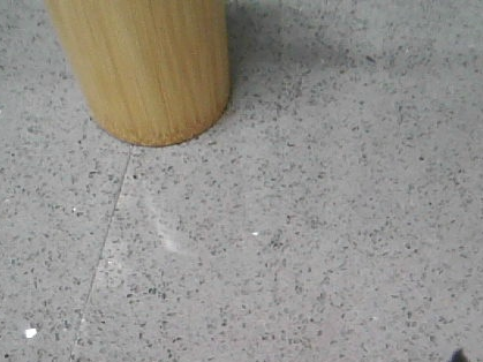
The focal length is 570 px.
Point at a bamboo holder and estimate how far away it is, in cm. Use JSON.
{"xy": [149, 58], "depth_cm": 25.1}
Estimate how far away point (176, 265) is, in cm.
27.5
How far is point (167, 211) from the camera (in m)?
0.29
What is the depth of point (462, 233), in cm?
28.4
